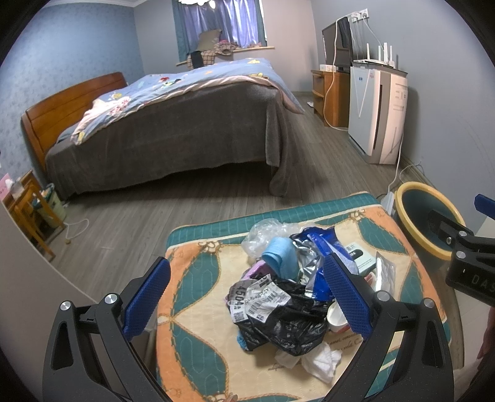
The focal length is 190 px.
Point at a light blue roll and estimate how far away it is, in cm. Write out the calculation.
Pixel: (280, 258)
Edges: (272, 269), (295, 248)
Size in pixels = sqrt((295 - 272)**2 + (269 - 248)**2) = 31 px
Physical size ~ 4.9 cm
Depth = focal length * physical size / size in pixels = 190 * 4.9 / 31 = 30.0 cm
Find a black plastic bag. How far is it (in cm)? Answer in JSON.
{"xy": [290, 321], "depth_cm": 20.3}
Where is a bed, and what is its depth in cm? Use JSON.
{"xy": [173, 123], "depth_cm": 73.5}
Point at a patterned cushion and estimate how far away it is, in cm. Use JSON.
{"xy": [191, 312], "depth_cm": 27.3}
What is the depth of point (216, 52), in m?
2.29
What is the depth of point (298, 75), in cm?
249.0
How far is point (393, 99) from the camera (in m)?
0.67
